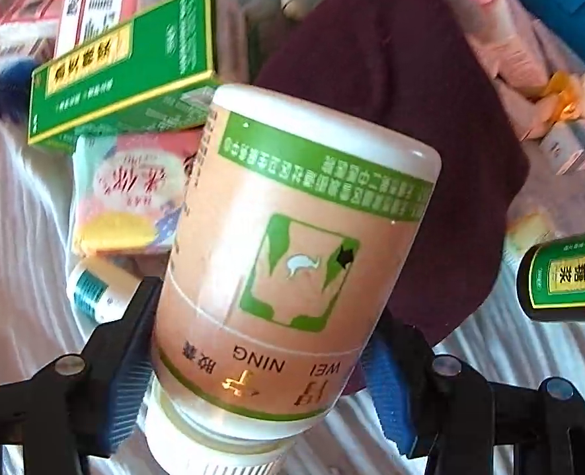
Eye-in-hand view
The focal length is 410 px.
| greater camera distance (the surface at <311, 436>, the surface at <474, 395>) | The surface at <311, 436> |
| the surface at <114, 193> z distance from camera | 209mm |
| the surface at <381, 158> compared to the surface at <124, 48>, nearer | The surface at <381, 158> |
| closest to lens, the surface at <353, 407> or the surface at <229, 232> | The surface at <229, 232> |
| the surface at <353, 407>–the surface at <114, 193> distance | 181mm |
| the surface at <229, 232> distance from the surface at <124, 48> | 169mm |
